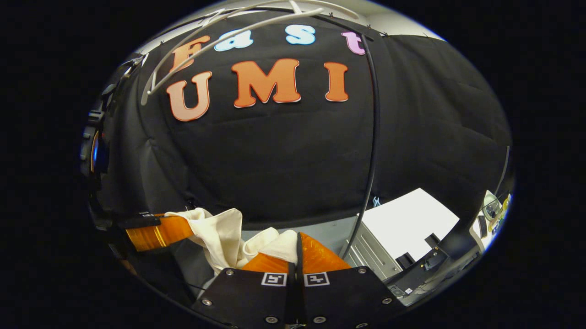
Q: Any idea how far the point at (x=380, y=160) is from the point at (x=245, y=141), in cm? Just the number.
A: 102.9
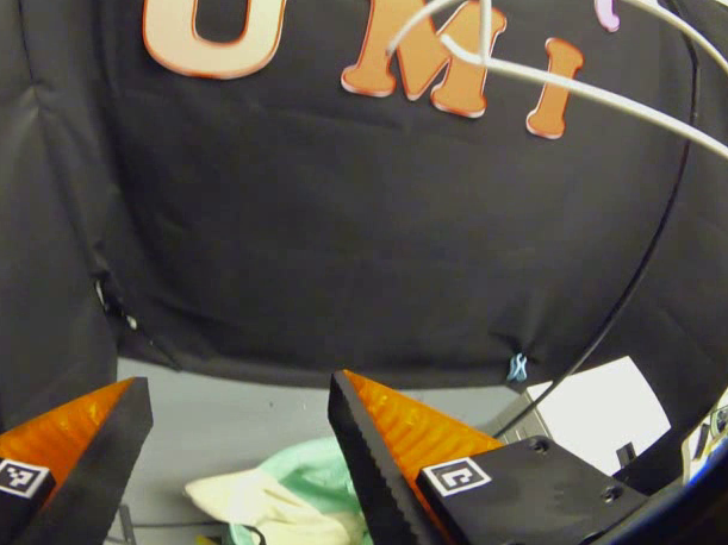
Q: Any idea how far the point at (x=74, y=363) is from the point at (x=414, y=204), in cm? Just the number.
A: 103.7
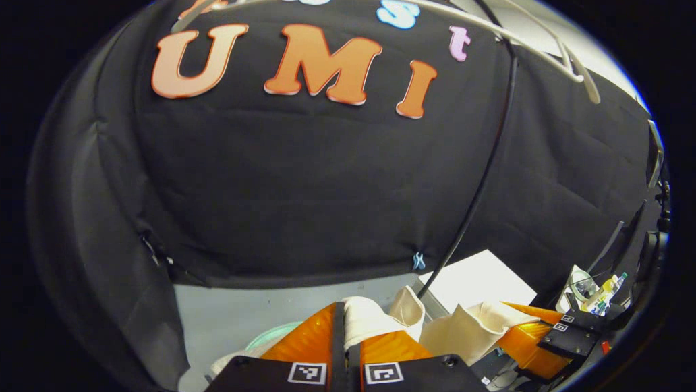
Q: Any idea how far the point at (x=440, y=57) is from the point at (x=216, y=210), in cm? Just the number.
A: 123.4
